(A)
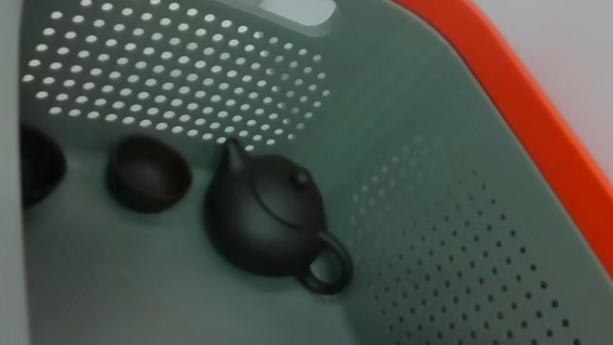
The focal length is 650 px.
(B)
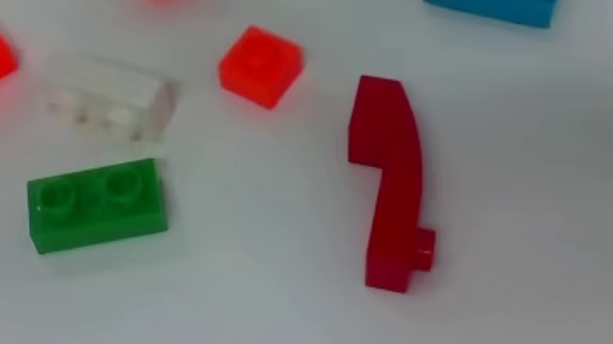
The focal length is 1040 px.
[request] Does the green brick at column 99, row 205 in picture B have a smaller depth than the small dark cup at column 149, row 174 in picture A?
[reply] yep
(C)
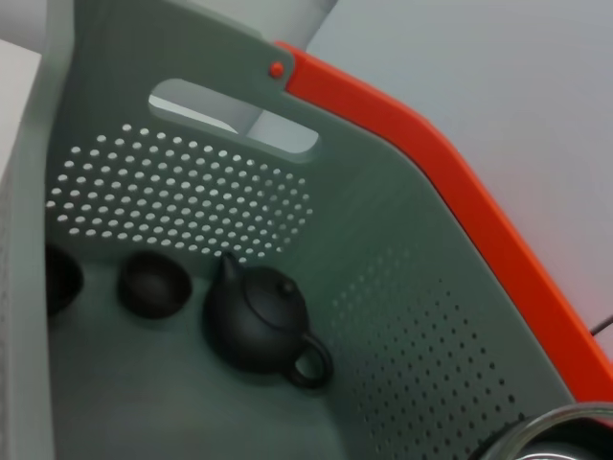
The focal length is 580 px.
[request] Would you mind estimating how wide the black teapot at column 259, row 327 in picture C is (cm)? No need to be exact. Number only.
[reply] 9
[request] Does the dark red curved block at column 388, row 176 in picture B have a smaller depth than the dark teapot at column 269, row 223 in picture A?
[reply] yep
